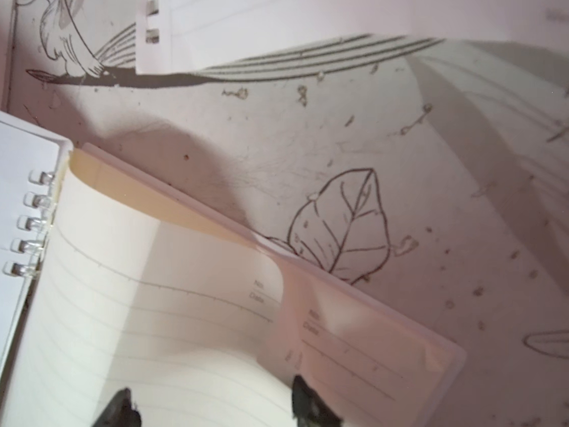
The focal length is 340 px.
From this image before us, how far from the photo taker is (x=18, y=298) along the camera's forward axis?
12.0 centimetres

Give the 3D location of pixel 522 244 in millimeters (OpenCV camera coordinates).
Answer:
(60, 8, 104)

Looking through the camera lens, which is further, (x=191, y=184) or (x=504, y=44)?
(x=191, y=184)

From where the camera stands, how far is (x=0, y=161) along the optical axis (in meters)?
0.11

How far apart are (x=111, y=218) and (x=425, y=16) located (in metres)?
0.11

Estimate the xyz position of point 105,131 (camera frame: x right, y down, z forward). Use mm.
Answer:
(-75, -32, 131)

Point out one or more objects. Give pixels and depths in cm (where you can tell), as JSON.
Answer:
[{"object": "lined page", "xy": [156, 339], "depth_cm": 11.5}, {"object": "rings", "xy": [29, 223]}]

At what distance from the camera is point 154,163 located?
0.415 ft

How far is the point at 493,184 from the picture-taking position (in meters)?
0.10

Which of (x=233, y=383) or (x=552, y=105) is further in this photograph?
(x=233, y=383)

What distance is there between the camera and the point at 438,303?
0.355 ft

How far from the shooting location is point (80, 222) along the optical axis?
0.353 feet

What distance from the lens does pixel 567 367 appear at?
103 mm

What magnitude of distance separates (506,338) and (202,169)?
10.1cm

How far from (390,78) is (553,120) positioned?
0.04 m

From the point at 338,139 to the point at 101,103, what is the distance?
96 millimetres

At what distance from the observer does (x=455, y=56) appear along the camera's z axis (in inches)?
4.12
